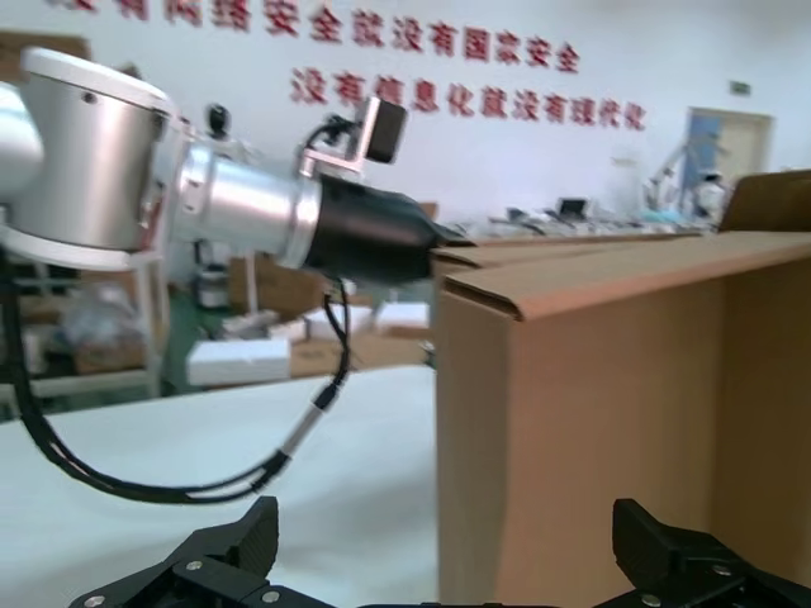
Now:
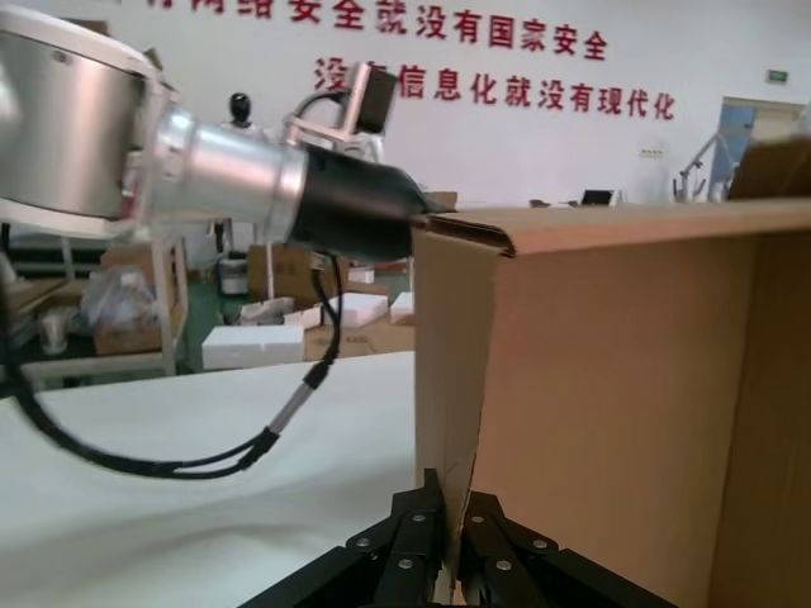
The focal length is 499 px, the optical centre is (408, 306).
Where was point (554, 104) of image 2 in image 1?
[529, 115]
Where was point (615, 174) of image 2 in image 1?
[588, 182]
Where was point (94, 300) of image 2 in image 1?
[74, 318]
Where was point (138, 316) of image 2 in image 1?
[121, 333]
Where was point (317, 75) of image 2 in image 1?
[294, 86]
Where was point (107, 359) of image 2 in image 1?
[89, 377]
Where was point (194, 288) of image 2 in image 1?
[173, 302]
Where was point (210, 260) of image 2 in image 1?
[189, 273]
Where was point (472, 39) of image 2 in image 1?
[448, 52]
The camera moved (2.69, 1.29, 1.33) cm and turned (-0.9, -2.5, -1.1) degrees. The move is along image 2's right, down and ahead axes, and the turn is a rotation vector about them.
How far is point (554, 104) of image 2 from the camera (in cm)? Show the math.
Match in image 1: (529, 115)
Lens distortion: small
Corrected for the turn = (529, 115) rotated by (0.9, 2.5, 1.1) degrees = (557, 106)
Disparity in x = 557 - 554 = 3 px, too small to triangulate
Estimated depth ≈ 477.8 cm
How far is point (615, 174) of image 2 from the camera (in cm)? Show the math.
Match in image 1: (588, 182)
Lens distortion: small
Corrected for the turn = (588, 182) rotated by (0.9, 2.5, 1.1) degrees = (616, 175)
Disparity in x = 616 - 615 = 1 px, too small to triangulate
Estimated depth ≈ 527.0 cm
